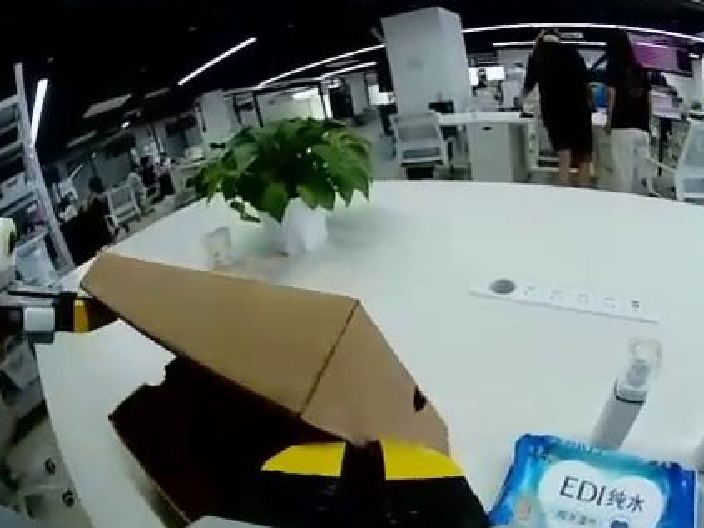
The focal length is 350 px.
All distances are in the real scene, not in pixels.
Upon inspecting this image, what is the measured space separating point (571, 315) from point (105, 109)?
6.783m

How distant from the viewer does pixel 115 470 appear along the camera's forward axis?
0.998 ft

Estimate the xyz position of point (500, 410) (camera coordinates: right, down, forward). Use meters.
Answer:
(0.149, 0.147, 0.311)

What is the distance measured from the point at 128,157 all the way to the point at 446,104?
552.3 centimetres

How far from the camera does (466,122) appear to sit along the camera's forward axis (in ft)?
9.448

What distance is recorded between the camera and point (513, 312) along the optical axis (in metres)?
0.447

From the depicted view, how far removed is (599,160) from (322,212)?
2586 millimetres

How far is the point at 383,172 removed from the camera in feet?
14.386

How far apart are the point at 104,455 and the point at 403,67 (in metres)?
5.943

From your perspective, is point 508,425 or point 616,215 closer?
point 508,425

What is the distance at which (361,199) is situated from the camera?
1.084 meters

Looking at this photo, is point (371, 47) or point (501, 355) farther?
point (371, 47)

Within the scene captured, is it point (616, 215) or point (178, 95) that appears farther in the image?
point (178, 95)

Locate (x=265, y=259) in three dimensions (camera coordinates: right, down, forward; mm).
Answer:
(-200, -12, 798)

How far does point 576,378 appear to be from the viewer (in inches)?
12.42

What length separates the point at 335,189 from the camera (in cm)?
72.6

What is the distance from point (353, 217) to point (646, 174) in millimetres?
2431

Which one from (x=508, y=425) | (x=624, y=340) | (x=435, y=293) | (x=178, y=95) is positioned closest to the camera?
(x=508, y=425)

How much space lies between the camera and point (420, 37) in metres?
4.664

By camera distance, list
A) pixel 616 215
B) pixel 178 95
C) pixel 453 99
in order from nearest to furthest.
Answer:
pixel 616 215
pixel 453 99
pixel 178 95

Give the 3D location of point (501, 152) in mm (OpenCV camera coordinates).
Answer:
(1327, -1004, 2831)

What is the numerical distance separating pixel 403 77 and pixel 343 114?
127.3cm

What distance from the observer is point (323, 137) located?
0.694 metres
